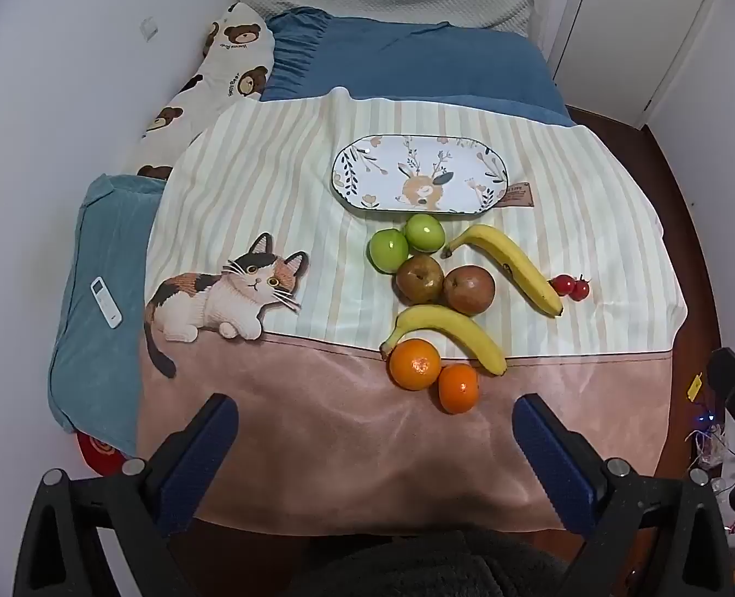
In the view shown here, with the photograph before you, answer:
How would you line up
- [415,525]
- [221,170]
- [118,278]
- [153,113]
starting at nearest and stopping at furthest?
[415,525]
[221,170]
[118,278]
[153,113]

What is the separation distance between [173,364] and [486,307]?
40.5 cm

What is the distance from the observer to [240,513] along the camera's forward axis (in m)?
0.33

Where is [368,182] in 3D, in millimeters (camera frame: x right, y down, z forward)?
(0, -170, 473)

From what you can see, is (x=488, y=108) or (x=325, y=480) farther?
(x=488, y=108)

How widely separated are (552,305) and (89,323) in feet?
3.14

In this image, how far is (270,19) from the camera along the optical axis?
1.15 m

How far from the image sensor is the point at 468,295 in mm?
377

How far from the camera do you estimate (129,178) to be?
2.370 ft

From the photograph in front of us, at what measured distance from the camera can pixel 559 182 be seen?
1.416 feet

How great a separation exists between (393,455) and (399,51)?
1.37 metres

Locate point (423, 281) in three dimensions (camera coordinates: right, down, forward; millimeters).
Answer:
(67, -21, 393)

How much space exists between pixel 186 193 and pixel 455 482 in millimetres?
585

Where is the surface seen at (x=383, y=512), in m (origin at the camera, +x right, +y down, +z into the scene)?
(0.018, 0.242, 0.323)

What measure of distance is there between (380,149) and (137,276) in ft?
2.07

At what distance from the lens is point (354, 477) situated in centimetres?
33.7

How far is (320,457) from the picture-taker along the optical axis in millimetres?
343

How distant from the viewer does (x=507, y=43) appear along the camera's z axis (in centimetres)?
108.6

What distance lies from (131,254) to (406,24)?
145.2 centimetres

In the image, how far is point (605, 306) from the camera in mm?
364

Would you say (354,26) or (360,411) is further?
(354,26)

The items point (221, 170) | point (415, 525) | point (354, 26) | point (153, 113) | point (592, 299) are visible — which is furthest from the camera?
point (354, 26)

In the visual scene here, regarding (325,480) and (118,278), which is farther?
(118,278)
